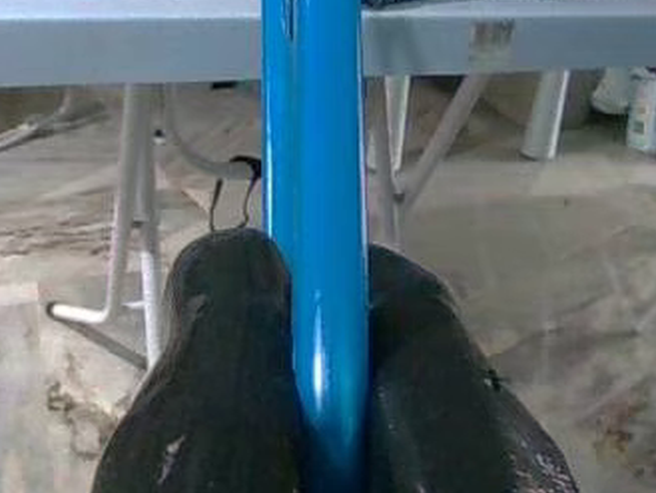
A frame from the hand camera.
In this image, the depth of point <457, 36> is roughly 0.55 metres.
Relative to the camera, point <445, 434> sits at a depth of 0.06 metres.
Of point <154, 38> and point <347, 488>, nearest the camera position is point <347, 488>.
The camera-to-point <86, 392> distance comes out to 1.23 metres.
